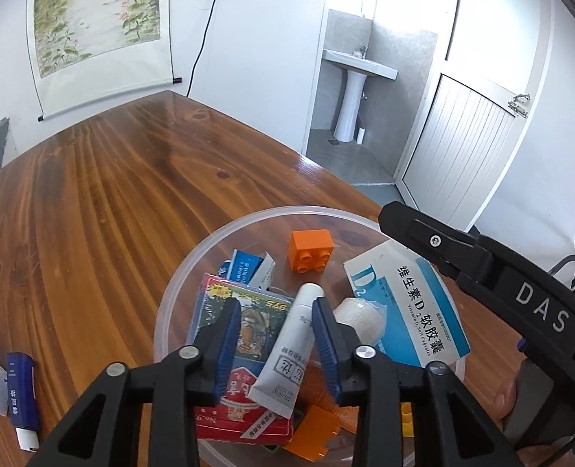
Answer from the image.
[request] Would you say the spot at (463, 185) lies more than 200 centimeters from where the camera is?
[reply] no
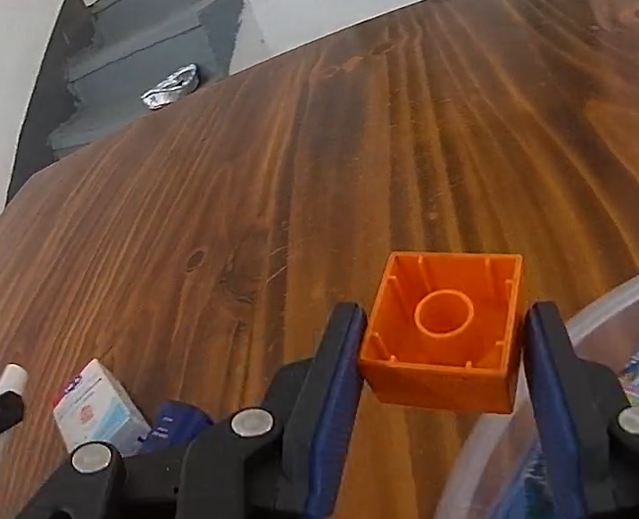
[request] Would you say the spot at (343, 228) lies more than 50 centimeters from where the camera is?
[reply] no
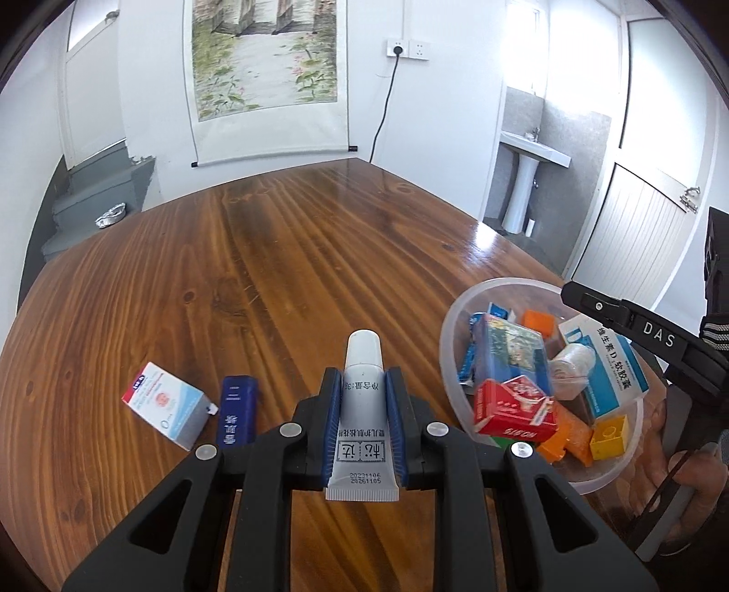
[request] Would you say the spot at (478, 280) lies more than 51 centimeters from where the camera is?
[reply] no
